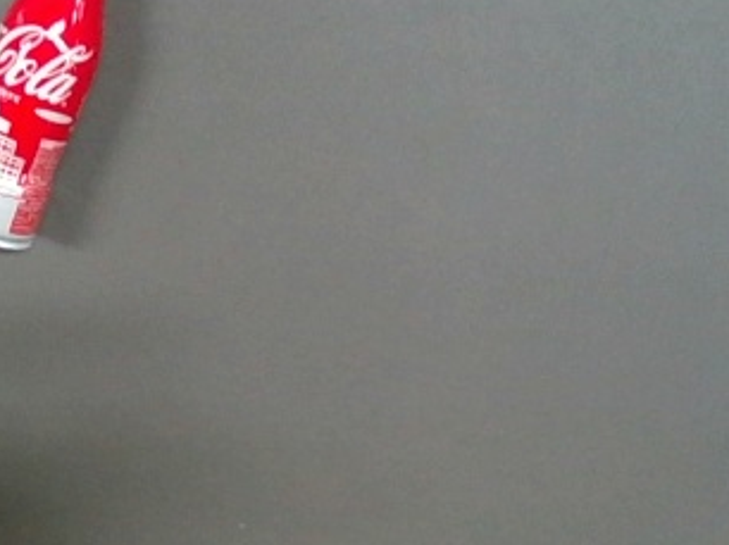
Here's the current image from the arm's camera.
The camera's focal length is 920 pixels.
1. What's the camera's distance to point (513, 15) (metres)?
0.520 m
2. What's the camera's distance to point (694, 443) (metres)?
0.590 m
3. What's the camera's distance to point (94, 536) (metres)?
0.566 m
4. What's the camera's distance to point (184, 94) (metres)?
0.510 m
5. What's the camera's distance to point (32, 94) (metres)?
0.454 m
